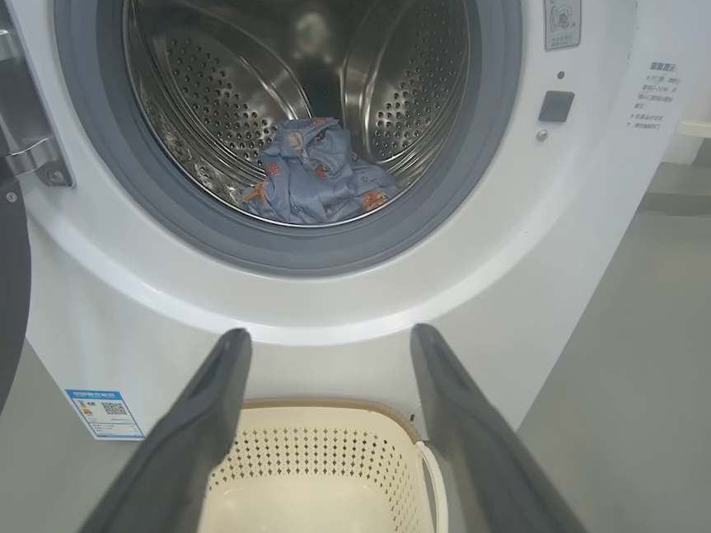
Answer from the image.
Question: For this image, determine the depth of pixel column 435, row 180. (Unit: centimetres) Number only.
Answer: 34

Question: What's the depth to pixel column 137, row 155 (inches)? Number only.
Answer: 12

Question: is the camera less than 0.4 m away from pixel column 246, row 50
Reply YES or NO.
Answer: NO.

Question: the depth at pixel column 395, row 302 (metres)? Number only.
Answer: 0.41

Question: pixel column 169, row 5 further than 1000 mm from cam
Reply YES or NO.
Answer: NO.

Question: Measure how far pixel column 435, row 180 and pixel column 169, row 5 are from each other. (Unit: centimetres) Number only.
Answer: 40

